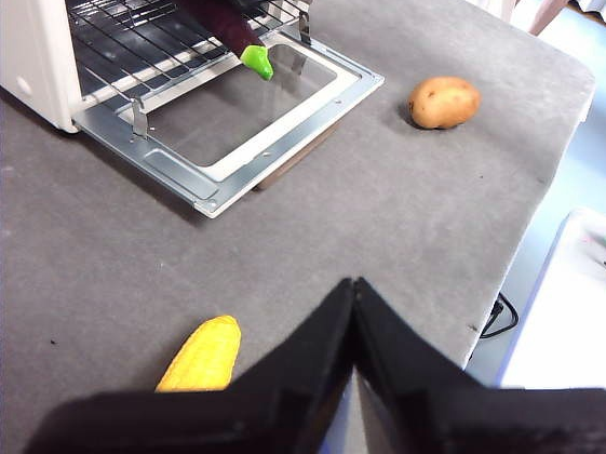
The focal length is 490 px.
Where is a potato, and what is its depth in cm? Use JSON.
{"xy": [444, 102], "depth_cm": 58.1}
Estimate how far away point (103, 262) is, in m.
0.392
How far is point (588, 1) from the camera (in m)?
3.015
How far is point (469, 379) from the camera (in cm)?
8.0
